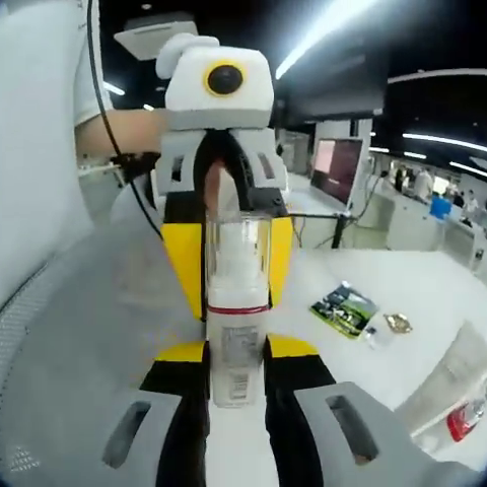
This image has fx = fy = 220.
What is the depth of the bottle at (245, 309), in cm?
9.3
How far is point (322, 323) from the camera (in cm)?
36.4
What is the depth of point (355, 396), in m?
0.05
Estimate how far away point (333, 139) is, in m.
0.70
